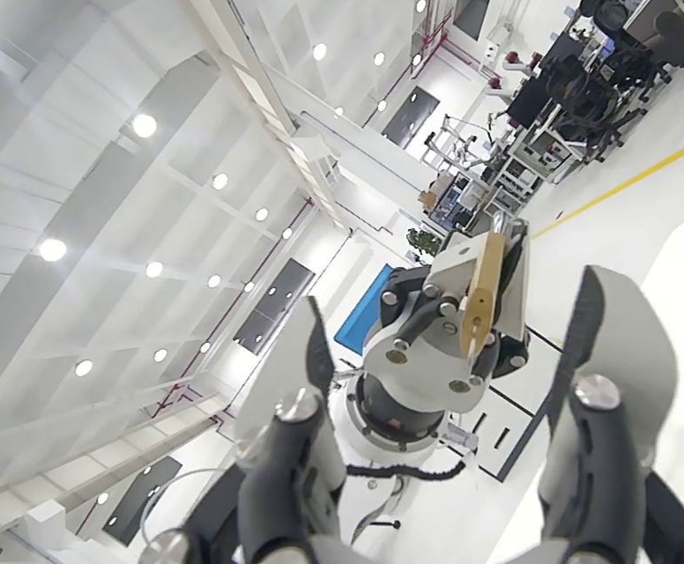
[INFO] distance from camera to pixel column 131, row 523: 17.6 feet
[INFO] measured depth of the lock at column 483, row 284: 0.5 feet
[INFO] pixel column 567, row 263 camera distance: 9.8 feet
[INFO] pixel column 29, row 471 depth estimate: 15.7 feet
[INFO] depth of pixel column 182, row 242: 17.1 feet
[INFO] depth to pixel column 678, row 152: 7.3 feet
